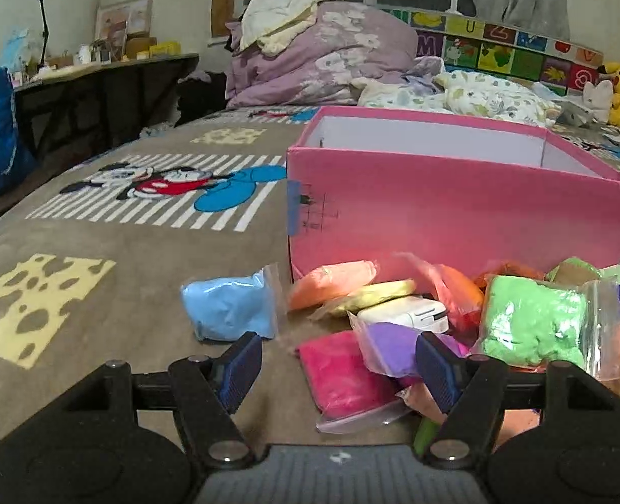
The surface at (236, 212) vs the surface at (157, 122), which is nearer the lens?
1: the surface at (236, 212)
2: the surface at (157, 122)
1
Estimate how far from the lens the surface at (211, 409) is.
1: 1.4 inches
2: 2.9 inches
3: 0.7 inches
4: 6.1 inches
2
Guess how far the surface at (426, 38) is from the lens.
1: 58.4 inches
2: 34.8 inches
1
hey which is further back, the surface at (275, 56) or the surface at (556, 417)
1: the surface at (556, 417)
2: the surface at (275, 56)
2
